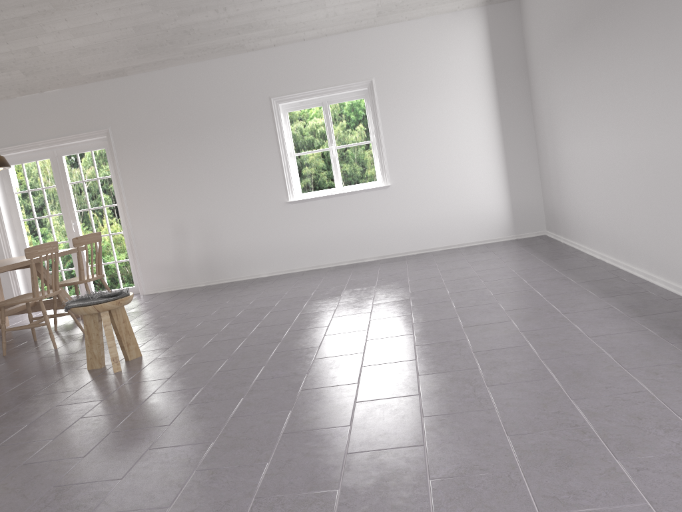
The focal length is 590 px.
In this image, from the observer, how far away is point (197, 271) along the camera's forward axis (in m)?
7.32

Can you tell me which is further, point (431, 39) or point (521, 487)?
point (431, 39)

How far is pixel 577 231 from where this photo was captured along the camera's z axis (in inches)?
220

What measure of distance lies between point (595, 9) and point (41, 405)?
460 cm

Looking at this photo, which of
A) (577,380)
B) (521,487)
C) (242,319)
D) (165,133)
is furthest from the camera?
(165,133)

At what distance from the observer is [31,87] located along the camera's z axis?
23.2 feet

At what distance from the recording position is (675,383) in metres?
2.40

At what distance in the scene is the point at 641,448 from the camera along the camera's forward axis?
1951mm

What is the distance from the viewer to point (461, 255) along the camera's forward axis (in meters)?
6.42

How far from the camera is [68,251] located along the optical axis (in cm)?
649

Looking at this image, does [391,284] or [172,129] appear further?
[172,129]

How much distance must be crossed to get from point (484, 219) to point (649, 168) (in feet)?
10.2

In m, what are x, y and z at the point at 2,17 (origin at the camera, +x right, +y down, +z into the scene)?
(-3.55, -2.50, 6.19)

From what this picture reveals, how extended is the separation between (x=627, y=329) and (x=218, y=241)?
202 inches

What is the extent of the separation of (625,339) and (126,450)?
8.12 ft

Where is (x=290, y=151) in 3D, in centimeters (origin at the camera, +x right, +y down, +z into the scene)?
(-62, -127, 717)

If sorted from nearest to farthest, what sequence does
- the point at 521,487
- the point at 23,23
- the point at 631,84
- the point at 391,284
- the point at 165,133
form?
the point at 521,487
the point at 631,84
the point at 391,284
the point at 23,23
the point at 165,133

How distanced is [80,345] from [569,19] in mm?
4941

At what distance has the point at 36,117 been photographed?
284 inches

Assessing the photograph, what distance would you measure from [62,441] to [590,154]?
14.3 ft

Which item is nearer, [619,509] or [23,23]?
[619,509]

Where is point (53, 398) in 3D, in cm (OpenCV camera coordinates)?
(-177, 87, 363)

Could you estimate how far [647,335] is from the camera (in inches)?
118
